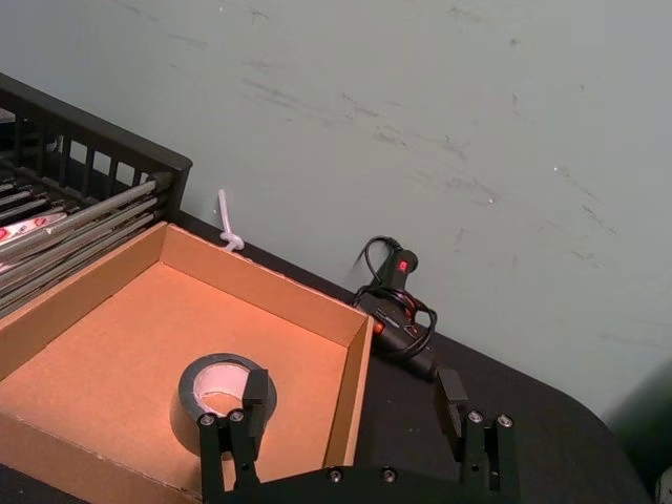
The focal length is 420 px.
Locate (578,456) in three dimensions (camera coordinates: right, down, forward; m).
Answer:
(0.219, 0.181, 0.375)

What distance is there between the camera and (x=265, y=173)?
441 millimetres

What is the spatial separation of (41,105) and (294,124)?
0.712 feet

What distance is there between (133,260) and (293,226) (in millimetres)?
178

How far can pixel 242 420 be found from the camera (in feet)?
0.500

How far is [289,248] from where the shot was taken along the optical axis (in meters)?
0.468

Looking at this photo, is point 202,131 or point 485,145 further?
point 202,131

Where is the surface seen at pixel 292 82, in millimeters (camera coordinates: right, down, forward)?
(-45, -171, 400)

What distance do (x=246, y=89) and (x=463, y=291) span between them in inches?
12.18

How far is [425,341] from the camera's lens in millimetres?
359

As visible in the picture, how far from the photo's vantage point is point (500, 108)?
375mm

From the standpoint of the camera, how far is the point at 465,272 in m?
0.442

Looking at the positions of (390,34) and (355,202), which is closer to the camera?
(390,34)

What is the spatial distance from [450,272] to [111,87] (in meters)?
0.416

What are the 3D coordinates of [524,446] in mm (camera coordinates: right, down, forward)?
(162, 164, 357)

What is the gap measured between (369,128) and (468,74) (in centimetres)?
10.2

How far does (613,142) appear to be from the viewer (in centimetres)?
36.9

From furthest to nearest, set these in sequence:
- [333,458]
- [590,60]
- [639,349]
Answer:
[639,349] → [590,60] → [333,458]

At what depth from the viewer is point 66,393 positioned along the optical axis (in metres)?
0.236

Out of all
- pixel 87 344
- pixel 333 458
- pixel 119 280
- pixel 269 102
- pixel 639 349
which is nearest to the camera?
pixel 333 458

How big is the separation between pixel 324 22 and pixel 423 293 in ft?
0.947

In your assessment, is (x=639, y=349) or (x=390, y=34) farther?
(x=639, y=349)

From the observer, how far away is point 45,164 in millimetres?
374
